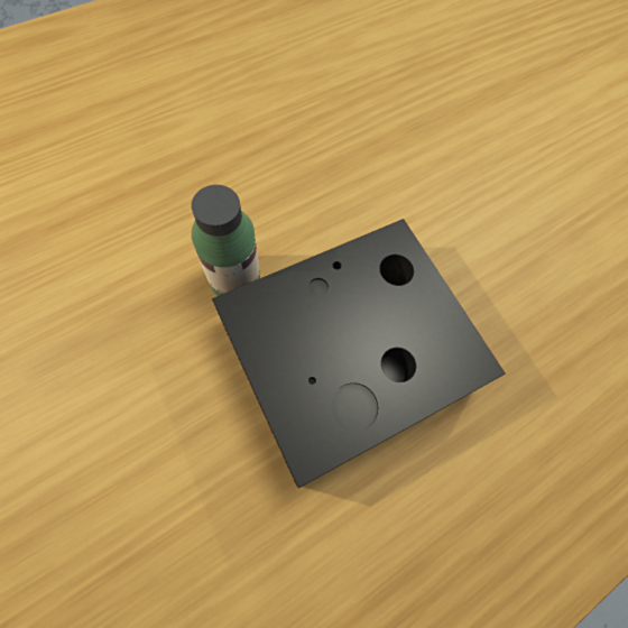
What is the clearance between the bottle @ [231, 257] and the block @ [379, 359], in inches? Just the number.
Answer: 0.4
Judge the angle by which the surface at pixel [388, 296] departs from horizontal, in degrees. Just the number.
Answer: 0
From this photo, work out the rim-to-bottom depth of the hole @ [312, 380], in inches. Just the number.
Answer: 0.3
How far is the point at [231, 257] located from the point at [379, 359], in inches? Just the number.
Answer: 4.9
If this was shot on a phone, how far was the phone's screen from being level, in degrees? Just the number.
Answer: 21
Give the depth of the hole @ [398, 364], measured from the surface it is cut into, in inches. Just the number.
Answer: 1.1
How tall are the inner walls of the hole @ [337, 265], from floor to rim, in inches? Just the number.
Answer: 0.4
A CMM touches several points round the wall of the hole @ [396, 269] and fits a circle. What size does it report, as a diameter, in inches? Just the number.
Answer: 1.1
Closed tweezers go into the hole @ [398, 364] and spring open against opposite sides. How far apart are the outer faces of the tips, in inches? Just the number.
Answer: 1.0
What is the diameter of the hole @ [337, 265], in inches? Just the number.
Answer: 0.3
